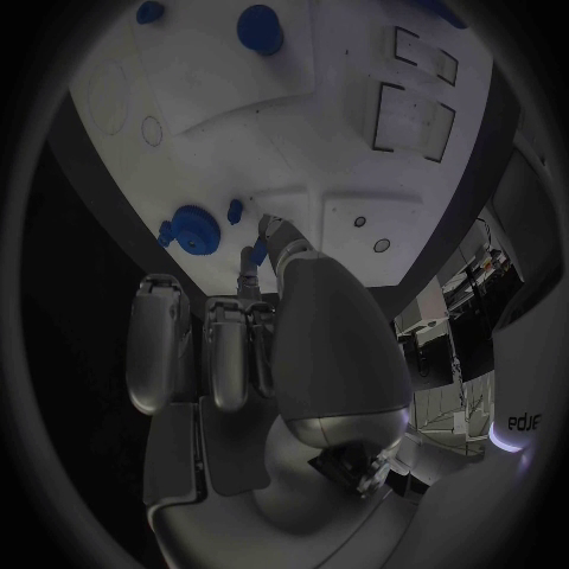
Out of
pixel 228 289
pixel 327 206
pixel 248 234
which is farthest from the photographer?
pixel 228 289

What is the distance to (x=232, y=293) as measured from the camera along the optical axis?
0.29 metres

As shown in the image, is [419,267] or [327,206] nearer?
[327,206]

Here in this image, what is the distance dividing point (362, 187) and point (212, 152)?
0.458 feet

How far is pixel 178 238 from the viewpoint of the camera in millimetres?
160

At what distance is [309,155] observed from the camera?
0.377 feet

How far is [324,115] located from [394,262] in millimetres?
193

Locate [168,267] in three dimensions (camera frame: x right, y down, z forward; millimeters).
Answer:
(-198, -24, 238)

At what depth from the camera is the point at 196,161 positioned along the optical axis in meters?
0.12

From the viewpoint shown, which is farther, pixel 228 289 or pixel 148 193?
pixel 228 289

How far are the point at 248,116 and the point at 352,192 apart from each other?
0.353 ft

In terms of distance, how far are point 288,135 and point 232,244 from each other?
12.8 centimetres

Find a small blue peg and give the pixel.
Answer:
[236, 210]

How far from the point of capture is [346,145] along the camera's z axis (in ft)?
0.34

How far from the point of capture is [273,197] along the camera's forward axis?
14.0cm

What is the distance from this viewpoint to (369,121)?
0.08 m

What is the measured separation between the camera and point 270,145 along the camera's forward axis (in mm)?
110

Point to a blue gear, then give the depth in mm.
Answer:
(190, 229), 155 mm

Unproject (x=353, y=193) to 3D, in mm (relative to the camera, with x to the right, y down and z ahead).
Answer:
(71, -71, 135)
